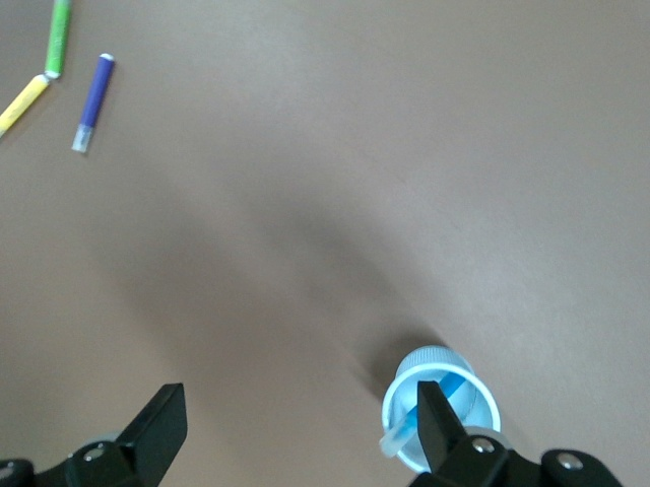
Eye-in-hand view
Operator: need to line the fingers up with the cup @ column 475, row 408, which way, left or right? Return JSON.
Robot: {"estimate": "right"}
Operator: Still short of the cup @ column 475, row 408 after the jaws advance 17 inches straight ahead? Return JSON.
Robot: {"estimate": false}
